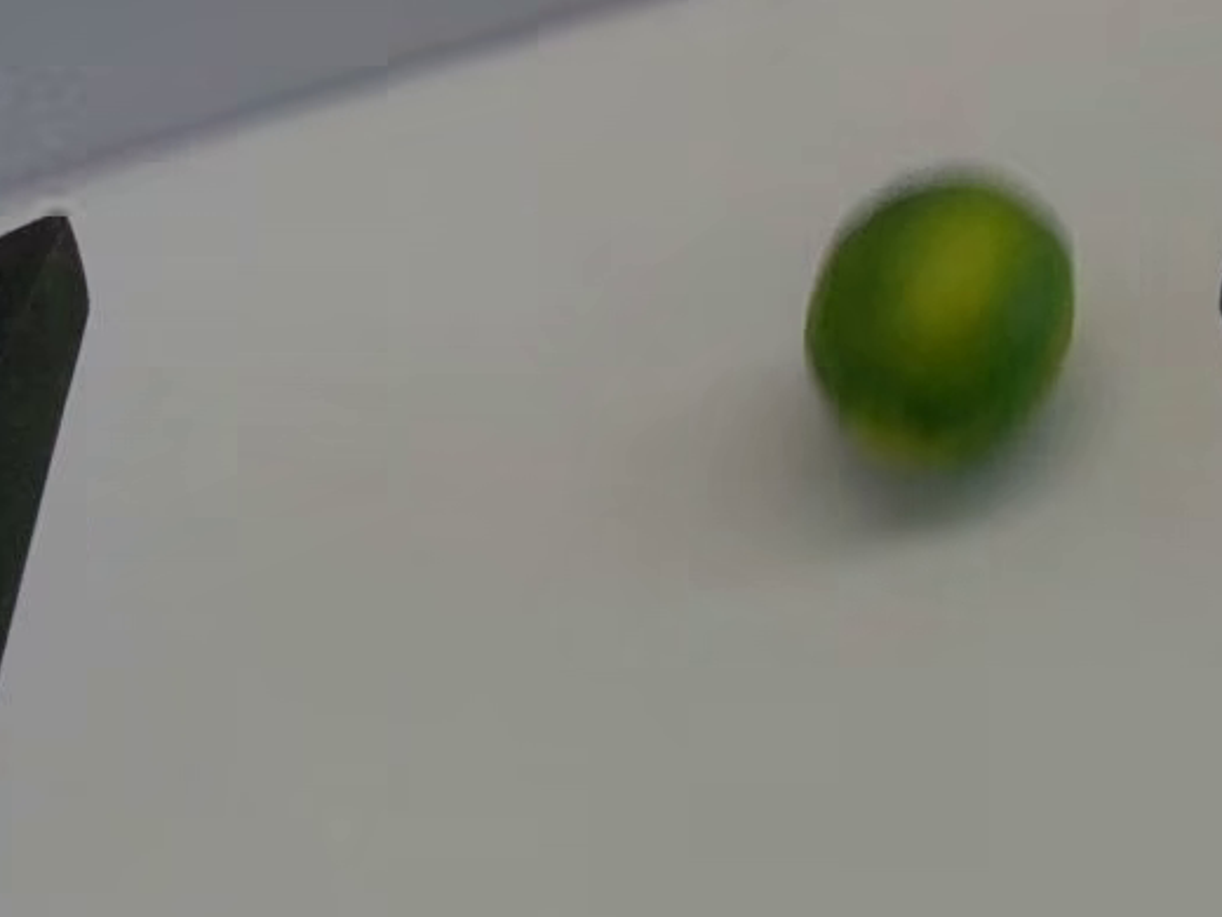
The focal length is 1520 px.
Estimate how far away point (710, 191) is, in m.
0.517
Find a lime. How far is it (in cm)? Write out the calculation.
Position in the image: (941, 302)
Endpoints: (852, 434), (1027, 201)
Span in pixels = √((1027 - 852)² + (434 - 201)²) = 291 px
Actual span ≈ 7.2 cm
Depth = focal length · actual span / span in pixels = 1520 · 7.2 / 291 = 37.6 cm
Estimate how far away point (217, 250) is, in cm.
57.8
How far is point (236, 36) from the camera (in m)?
0.628
